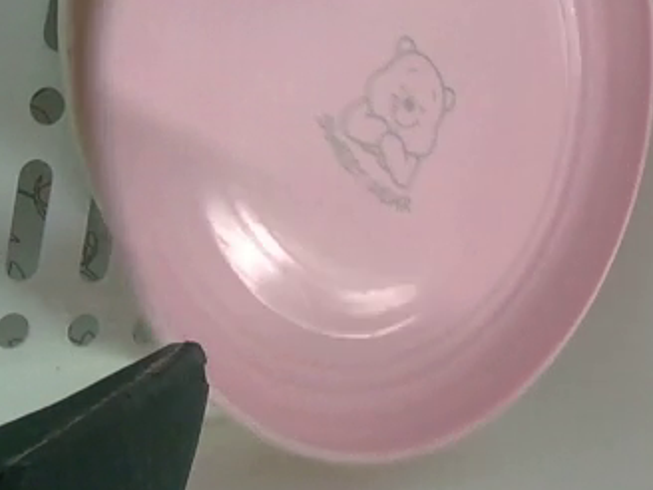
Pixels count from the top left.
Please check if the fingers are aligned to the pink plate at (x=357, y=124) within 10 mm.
No
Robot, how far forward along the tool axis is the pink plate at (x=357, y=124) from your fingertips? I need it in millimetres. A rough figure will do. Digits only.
89
